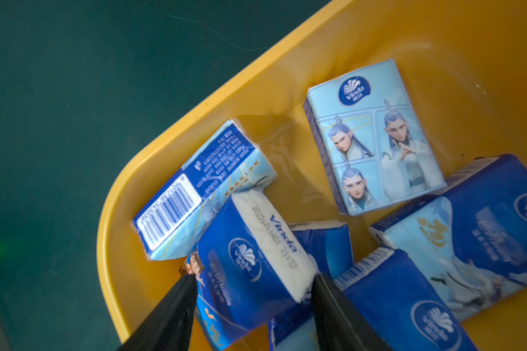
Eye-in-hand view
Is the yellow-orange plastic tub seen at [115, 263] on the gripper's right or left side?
left

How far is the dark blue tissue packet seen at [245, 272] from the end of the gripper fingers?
~1.1 cm

